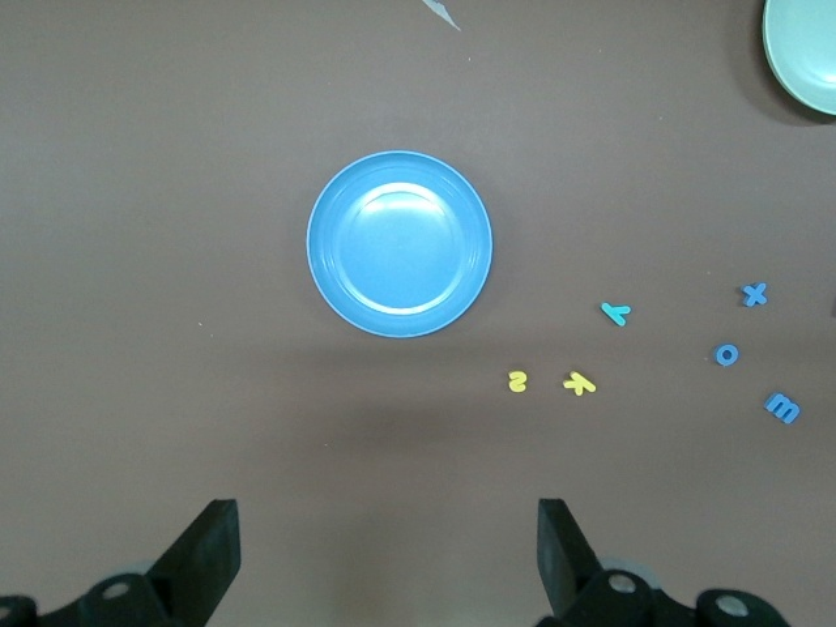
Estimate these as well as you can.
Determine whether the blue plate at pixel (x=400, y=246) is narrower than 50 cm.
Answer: yes
